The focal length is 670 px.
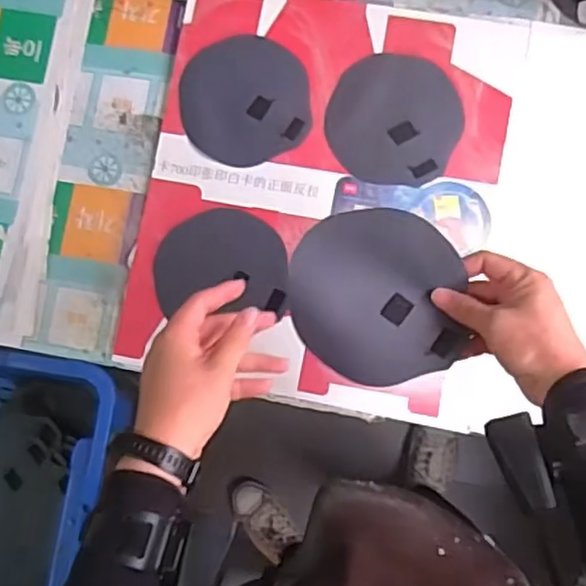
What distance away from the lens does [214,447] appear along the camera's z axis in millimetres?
1468

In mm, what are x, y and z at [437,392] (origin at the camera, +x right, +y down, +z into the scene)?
(157, 109, 735)

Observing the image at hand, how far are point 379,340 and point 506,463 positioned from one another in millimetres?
138

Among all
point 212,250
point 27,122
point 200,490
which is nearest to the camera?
point 212,250

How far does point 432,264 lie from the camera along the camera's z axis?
0.57m

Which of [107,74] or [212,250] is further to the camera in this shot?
[107,74]

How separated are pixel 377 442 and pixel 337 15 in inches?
40.24

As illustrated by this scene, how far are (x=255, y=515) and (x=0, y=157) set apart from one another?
35.43 inches

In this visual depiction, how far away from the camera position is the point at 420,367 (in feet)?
1.82

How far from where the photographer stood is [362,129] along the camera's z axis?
2.569 ft

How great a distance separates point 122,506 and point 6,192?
0.50 meters

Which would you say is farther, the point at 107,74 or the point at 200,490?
the point at 200,490

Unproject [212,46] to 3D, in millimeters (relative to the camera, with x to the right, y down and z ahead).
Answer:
(-96, -296, 807)

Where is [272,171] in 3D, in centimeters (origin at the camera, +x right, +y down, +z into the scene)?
(-2.4, -14.0, 77.7)

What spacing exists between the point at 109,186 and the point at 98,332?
17.6cm

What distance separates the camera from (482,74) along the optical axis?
0.79m

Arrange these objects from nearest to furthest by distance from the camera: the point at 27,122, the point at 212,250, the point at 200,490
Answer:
the point at 212,250, the point at 27,122, the point at 200,490

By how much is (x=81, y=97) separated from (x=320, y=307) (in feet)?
1.50

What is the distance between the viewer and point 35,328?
30.56 inches

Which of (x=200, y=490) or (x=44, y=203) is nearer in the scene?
(x=44, y=203)

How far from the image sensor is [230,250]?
2.433 ft

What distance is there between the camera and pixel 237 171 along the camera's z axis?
0.78 meters

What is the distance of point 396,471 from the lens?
143.0 centimetres
